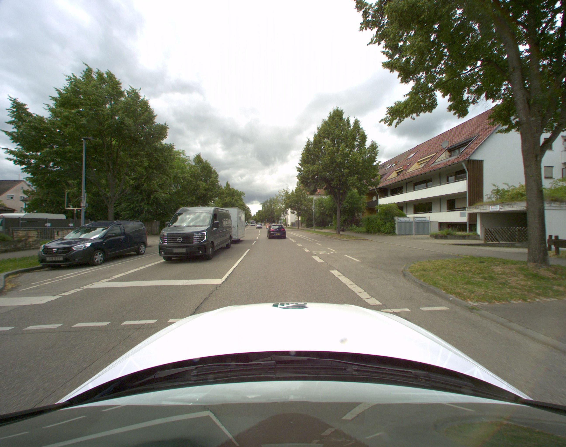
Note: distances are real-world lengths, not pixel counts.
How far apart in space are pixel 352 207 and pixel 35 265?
87.8 feet

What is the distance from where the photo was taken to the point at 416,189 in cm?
2801

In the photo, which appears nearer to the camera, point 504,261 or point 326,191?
point 504,261

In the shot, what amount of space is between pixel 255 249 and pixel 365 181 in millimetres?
13248

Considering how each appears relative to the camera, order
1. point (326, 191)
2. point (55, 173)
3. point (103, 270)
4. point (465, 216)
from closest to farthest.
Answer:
point (103, 270), point (55, 173), point (465, 216), point (326, 191)

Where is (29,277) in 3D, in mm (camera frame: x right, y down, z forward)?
(-8168, 1726, 6720)

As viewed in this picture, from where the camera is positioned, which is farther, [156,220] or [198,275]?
[156,220]

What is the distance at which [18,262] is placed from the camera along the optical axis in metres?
8.56

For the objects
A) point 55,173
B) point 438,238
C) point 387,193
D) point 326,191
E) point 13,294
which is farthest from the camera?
point 387,193

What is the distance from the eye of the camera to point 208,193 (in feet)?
101

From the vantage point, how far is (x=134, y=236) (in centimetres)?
1057

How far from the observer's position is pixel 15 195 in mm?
47197

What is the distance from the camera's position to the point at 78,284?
570 centimetres

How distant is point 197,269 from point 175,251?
2323mm

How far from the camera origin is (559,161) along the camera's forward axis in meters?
20.2

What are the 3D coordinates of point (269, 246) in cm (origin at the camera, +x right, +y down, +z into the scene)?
(-118, 162, 1415)

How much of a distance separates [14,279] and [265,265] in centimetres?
766

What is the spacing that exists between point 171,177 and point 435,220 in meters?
25.4

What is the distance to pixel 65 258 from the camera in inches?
301

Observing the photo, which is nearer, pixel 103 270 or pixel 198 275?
pixel 198 275

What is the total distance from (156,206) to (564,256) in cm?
3434

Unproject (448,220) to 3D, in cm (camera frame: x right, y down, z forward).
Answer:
(1613, -21, 2110)

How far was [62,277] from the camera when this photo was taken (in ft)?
21.4
